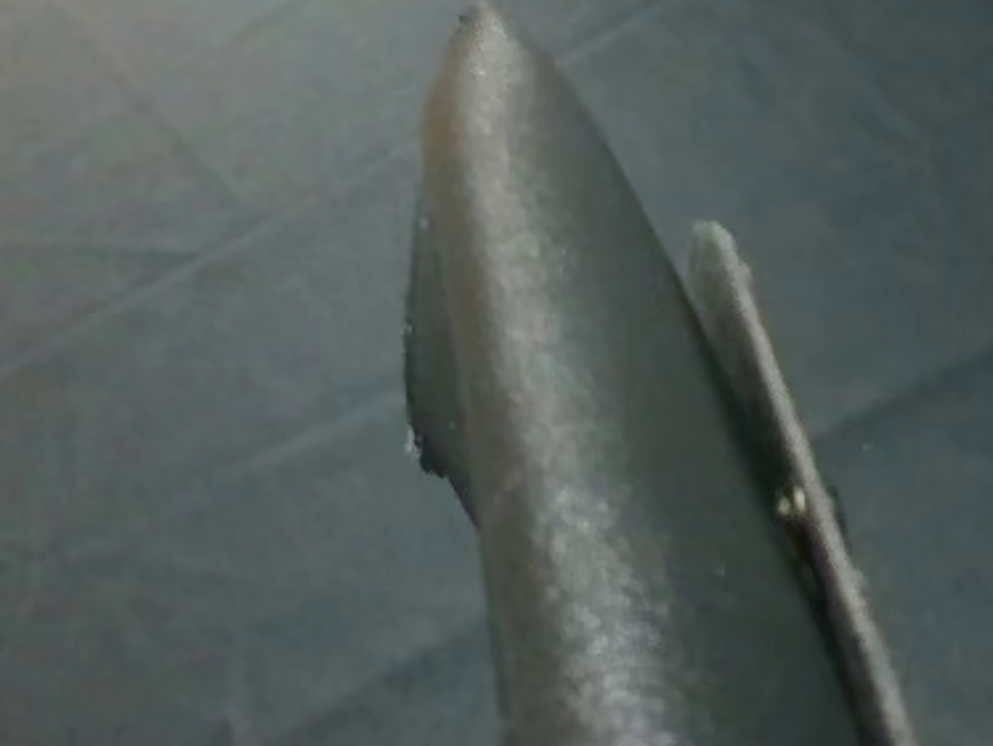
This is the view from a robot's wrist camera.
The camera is thirty-seven centimetres above the tabletop.
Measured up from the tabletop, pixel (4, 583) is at zero centimetres.
